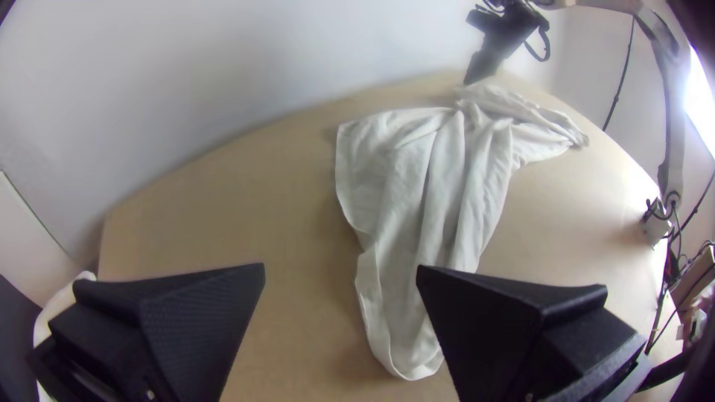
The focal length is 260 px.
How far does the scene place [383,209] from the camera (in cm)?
30.3

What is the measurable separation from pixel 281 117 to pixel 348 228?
410 millimetres

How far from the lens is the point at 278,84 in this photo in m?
0.540

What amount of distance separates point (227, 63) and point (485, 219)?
0.550 meters

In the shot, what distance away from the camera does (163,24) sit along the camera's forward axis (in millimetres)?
315

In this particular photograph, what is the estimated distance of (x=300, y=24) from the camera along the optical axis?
461mm

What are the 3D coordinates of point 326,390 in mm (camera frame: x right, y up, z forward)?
(-12, -174, 196)

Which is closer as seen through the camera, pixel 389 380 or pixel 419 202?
pixel 389 380

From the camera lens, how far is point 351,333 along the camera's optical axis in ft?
0.764

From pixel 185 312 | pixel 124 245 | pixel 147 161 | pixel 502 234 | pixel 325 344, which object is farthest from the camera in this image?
pixel 147 161

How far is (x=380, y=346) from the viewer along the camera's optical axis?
0.220m

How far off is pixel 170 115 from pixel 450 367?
24.19 inches

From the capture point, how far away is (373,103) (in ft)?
1.707

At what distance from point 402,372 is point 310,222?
21.0 centimetres

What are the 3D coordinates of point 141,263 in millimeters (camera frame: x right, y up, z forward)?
(-313, -90, 310)

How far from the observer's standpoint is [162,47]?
0.346 meters

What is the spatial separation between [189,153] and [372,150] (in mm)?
437

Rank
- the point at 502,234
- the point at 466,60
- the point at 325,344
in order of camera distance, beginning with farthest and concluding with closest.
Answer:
the point at 466,60 → the point at 502,234 → the point at 325,344

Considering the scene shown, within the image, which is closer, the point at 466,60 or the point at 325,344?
the point at 325,344

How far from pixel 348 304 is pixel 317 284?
0.042m

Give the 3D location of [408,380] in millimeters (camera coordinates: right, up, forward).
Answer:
(65, -164, 194)

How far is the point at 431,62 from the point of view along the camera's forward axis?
27.59 inches

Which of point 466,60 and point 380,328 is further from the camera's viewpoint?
point 466,60
